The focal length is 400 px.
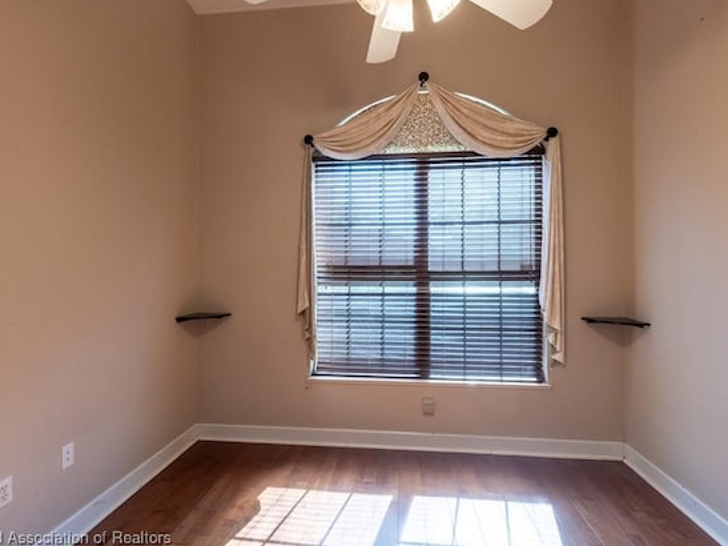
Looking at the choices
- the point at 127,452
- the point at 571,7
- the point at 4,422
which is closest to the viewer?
the point at 4,422

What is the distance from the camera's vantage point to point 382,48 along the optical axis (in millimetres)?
1945

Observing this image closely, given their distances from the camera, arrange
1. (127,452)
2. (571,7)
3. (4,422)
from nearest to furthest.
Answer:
(4,422)
(127,452)
(571,7)

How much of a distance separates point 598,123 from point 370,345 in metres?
2.19

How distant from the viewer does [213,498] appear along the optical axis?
2.21 m

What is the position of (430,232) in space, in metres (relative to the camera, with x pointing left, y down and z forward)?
(-0.48, -0.30, 2.89)

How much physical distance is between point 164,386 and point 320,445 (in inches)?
45.4

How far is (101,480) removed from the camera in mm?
2071

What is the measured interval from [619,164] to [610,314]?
1011mm

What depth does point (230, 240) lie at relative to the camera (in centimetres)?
297

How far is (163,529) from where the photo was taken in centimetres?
194

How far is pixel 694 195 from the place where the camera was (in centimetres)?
208

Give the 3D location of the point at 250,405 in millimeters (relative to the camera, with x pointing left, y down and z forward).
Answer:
(853, 994, 2982)

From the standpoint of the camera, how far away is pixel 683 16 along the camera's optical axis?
2.14 m

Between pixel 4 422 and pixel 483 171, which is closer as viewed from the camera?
pixel 4 422

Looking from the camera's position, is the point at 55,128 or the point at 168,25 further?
the point at 168,25

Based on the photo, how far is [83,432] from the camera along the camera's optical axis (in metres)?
1.95

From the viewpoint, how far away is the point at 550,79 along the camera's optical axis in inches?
108

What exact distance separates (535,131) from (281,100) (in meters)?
1.80

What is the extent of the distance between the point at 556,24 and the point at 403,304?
2.18 m

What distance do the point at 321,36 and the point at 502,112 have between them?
1412mm

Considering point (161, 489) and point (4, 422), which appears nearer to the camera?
point (4, 422)

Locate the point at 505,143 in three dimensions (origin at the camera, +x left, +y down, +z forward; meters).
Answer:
(-0.95, -0.88, 2.70)
